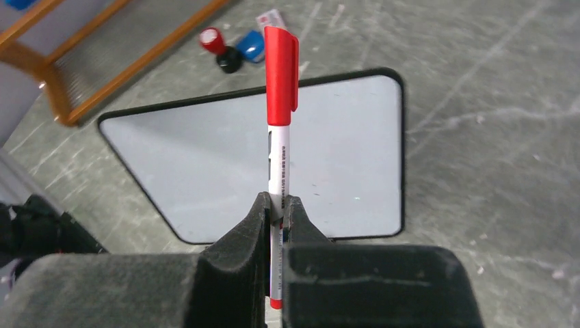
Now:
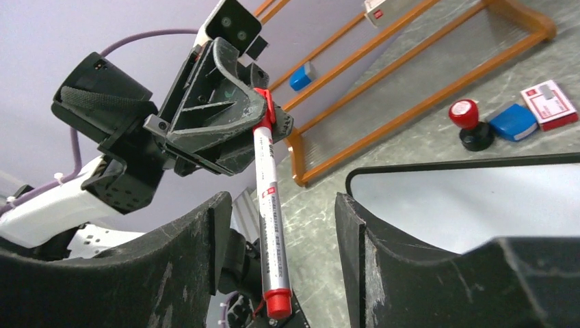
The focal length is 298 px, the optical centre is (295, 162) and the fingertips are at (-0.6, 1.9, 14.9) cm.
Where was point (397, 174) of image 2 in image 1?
[147, 114]
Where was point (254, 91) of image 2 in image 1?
out of view
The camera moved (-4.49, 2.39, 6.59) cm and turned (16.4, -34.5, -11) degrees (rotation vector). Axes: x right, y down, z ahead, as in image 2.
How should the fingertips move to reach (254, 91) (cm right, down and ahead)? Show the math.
Match in image 1: out of view, so can't triangulate
Depth by eye: about 18.2 cm
Right of the camera = (x - centre x) * depth / focal length = (254 - 295) * 18.2 / 298 = -2.5 cm
Down from the camera = (y - centre y) * depth / focal length = (91 - 162) * 18.2 / 298 = -4.3 cm
Offset = (right, down, depth) - fingertips = (-2.5, -4.3, 18.2) - (-0.6, 1.9, 14.9) = (-1.9, -6.2, 3.3) cm
Is that point where the fingertips would close? no
